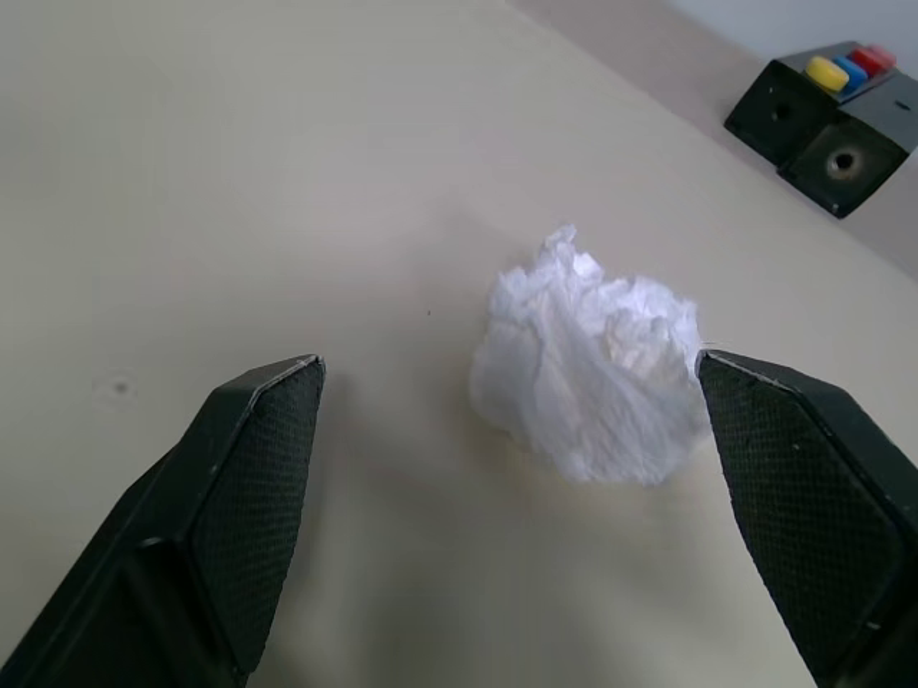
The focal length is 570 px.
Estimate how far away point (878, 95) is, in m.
0.31
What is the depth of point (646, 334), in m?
0.11
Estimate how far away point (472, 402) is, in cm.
12.5
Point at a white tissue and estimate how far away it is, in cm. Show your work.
Pixel: (584, 359)
Edge pixels: (490, 302), (700, 434)
Size in the image = sqrt((700 - 490)**2 + (434 - 302)**2) = 248 px
Physical size ~ 4.7 cm
Depth = focal length * physical size / size in the image = 570 * 4.7 / 248 = 10.8 cm
